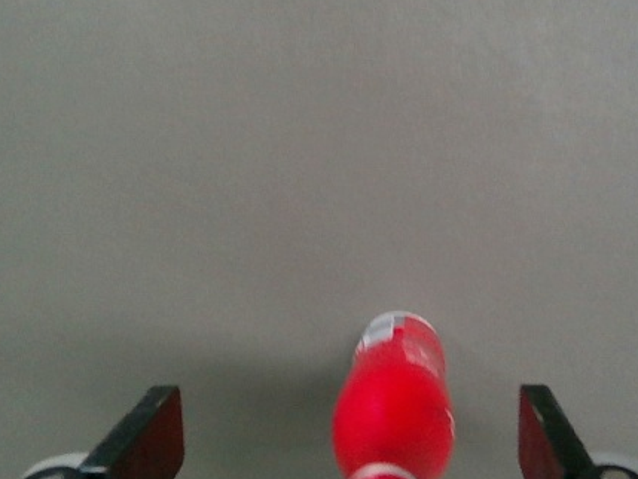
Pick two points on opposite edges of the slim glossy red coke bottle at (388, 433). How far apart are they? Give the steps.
Physical size ≈ 4.5 cm
Opposite edges: (333, 433), (452, 433)
Size in the image = 452 - 333 = 119 px
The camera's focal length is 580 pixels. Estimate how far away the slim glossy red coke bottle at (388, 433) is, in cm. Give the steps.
Distance from the camera = focal length × physical size / size in the image = 580 × 4.5 / 119 = 21.9 cm
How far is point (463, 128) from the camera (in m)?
0.345
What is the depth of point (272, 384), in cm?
35.3
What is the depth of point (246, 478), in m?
0.355
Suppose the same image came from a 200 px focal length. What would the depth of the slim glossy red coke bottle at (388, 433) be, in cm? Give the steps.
Distance from the camera = focal length × physical size / size in the image = 200 × 4.5 / 119 = 7.6 cm
